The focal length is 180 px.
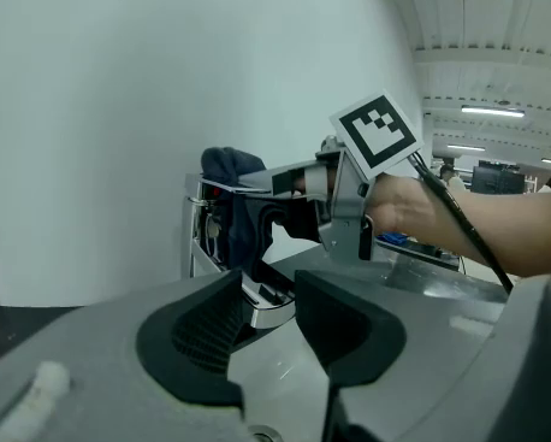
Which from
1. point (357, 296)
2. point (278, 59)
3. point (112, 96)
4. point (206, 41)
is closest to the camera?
point (357, 296)

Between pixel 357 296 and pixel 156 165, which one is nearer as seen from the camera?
pixel 357 296

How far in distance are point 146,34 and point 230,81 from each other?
13.2 cm

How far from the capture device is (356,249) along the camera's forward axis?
16.9cm

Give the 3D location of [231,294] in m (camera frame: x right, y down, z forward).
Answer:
(-0.022, 0.038, 0.092)

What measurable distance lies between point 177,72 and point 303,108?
261 mm

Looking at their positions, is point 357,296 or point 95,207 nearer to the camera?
point 357,296

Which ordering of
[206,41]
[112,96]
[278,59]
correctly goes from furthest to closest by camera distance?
1. [278,59]
2. [206,41]
3. [112,96]

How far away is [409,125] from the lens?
0.408 ft

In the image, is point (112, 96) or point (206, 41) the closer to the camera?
point (112, 96)

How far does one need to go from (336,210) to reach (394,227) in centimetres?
7.0

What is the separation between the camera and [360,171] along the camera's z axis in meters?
0.138

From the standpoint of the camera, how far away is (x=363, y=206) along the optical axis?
0.145 metres

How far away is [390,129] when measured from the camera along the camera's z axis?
0.128 meters

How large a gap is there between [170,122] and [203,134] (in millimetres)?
48

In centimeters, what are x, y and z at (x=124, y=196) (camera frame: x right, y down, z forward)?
(-17.3, -2.1, 16.9)

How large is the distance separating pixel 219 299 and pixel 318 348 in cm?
5.5

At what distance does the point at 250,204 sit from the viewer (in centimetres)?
16.8

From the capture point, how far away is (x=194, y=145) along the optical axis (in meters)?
0.209

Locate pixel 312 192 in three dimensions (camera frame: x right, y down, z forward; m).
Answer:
(0.036, -0.027, 0.172)

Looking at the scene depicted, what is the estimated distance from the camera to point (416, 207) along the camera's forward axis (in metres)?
0.151

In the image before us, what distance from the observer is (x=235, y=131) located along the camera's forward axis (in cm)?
24.4

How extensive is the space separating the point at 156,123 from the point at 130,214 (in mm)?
114
